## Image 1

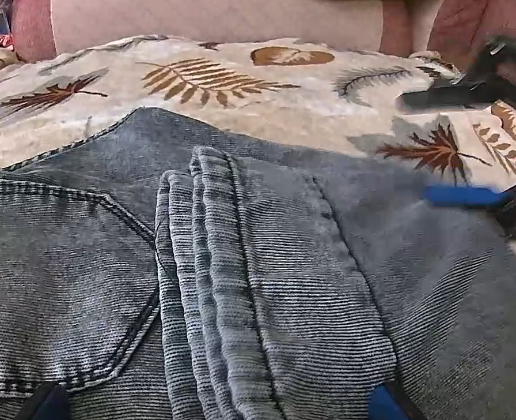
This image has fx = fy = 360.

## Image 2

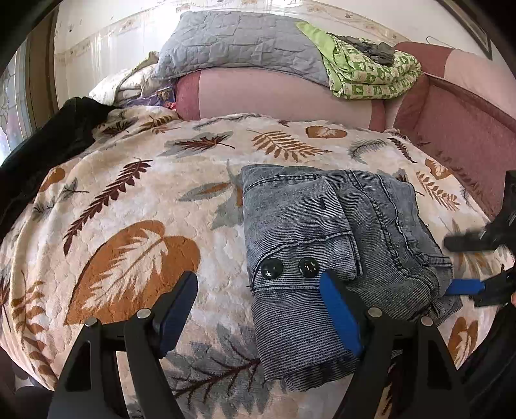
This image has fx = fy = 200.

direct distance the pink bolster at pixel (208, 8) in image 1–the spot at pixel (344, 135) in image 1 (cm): 43.3
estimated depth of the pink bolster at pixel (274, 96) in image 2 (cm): 56.2
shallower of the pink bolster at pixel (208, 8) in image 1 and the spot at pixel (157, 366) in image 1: spot at pixel (157, 366) in image 1
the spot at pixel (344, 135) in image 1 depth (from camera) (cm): 29.8
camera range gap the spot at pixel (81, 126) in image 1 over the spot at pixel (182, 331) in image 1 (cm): 14.9
